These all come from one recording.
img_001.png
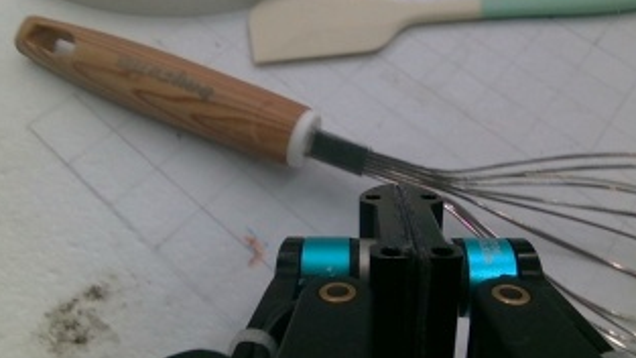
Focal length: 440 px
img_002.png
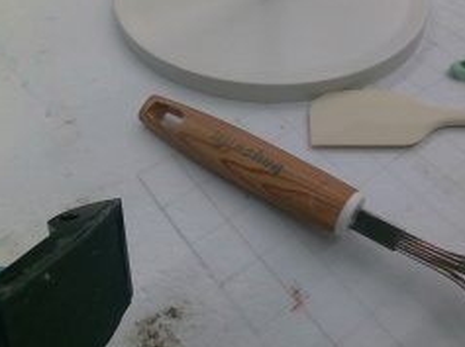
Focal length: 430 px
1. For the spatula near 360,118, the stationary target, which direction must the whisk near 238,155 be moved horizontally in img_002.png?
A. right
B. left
A
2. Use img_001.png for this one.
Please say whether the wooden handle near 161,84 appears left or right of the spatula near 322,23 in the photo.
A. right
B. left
B
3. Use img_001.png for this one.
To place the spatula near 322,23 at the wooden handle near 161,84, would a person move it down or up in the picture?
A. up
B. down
B
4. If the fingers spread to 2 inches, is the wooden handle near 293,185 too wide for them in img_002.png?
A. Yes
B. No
B
